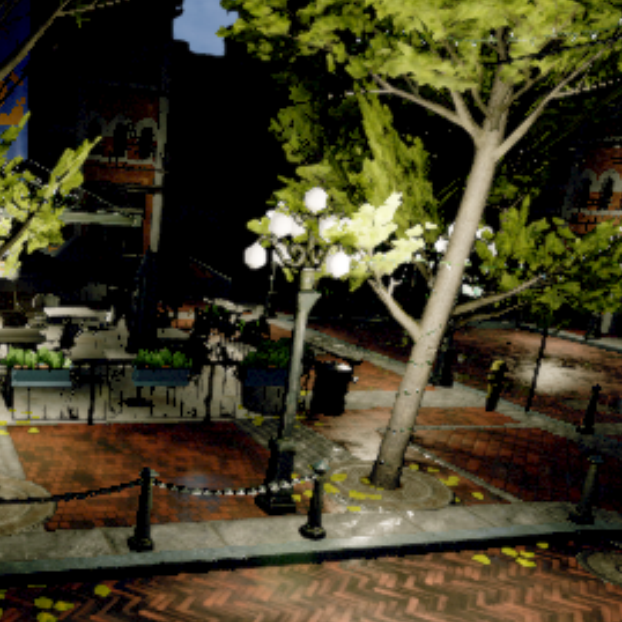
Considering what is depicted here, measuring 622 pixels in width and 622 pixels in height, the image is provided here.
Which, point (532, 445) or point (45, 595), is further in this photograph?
point (532, 445)

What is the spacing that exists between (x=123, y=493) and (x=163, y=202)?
23584mm

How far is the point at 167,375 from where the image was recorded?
1143 centimetres

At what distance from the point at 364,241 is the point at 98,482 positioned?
14.0ft

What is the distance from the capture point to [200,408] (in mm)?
12933

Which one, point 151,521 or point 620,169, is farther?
point 620,169

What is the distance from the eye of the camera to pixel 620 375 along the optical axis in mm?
22107

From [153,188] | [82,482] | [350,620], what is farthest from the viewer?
[153,188]

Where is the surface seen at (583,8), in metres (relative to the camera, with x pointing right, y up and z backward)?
(2.21, 2.52, -7.66)

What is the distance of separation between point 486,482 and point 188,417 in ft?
15.1

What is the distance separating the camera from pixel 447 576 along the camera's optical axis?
8.06 metres

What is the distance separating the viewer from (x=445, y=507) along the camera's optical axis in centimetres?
973

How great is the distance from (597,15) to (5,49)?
698 cm

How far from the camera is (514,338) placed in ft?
89.4

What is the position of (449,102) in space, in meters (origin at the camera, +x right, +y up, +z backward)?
(1.48, 2.34, -9.84)

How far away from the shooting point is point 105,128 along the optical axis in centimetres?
2692

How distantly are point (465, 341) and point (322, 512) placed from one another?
17.2 meters

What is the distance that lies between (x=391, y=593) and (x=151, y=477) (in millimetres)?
2693

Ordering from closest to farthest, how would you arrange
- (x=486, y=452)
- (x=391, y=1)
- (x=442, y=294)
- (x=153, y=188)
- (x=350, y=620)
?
(x=350, y=620)
(x=391, y=1)
(x=442, y=294)
(x=486, y=452)
(x=153, y=188)

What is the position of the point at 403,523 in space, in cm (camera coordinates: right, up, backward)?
(105, -257, -898)

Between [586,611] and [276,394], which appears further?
[276,394]

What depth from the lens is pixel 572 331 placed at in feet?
97.6

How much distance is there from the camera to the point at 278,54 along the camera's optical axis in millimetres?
8431
